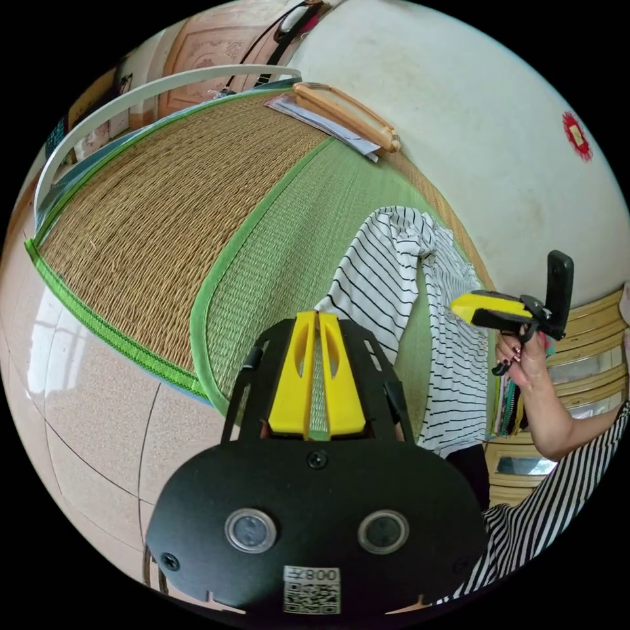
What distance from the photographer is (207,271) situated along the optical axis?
0.517ft

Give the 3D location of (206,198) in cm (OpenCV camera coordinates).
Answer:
(-12.9, -14.2, 16.4)

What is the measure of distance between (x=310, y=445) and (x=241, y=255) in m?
0.179

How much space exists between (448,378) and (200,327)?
0.441 metres

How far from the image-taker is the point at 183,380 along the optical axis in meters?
0.129

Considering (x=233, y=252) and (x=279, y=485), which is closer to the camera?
(x=279, y=485)

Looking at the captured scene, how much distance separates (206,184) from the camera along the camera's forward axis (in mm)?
165

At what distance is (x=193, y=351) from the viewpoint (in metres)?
0.137

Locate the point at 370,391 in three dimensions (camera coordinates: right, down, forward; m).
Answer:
(0.023, 0.030, 0.074)

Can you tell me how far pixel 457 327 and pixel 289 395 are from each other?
46.2 cm

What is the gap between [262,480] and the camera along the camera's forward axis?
1.59 inches

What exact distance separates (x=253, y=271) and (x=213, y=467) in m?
0.169

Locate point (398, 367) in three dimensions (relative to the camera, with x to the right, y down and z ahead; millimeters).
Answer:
(122, 69, 257)

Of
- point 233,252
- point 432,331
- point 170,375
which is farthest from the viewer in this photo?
point 432,331

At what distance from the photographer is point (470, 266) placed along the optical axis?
1.611 ft

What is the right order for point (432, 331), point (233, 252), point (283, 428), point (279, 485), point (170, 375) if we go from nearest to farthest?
point (279, 485) → point (283, 428) → point (170, 375) → point (233, 252) → point (432, 331)

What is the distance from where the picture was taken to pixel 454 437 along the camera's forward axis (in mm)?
305

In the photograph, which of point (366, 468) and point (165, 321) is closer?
point (366, 468)

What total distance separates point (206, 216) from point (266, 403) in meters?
0.202

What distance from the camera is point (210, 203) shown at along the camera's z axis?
16.6 centimetres

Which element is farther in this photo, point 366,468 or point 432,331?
point 432,331

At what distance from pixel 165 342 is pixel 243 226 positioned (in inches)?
5.63

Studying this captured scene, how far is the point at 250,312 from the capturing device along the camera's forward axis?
6.58 inches
